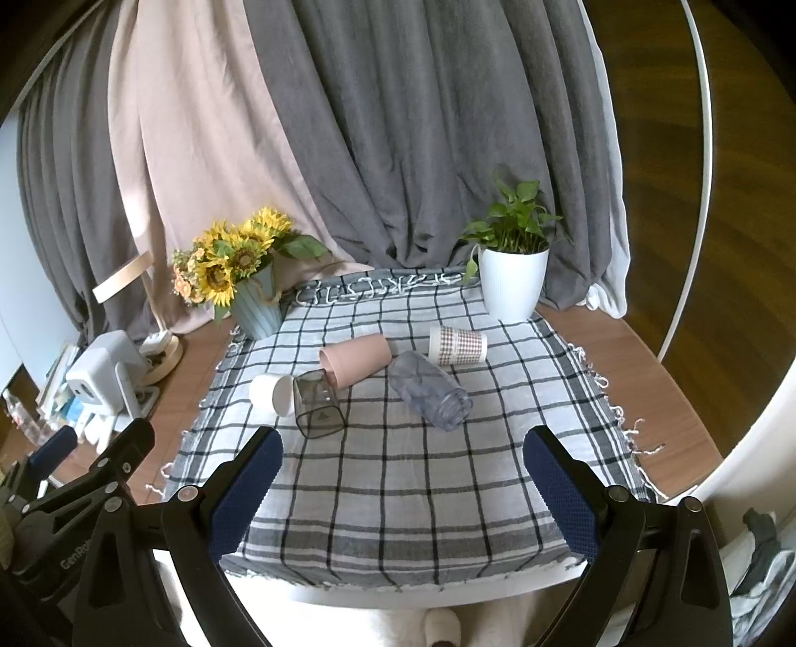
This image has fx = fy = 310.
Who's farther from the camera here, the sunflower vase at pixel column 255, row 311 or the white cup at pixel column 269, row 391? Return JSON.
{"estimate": "sunflower vase"}
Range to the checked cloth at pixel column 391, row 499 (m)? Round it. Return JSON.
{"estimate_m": 0.34}
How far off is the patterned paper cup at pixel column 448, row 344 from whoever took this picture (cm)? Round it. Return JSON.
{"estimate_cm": 48}
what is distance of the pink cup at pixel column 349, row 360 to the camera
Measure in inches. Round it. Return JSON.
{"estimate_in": 19}
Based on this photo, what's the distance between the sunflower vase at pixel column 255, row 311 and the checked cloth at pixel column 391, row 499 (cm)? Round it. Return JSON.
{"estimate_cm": 48}
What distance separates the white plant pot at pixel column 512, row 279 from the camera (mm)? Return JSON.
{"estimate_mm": 528}
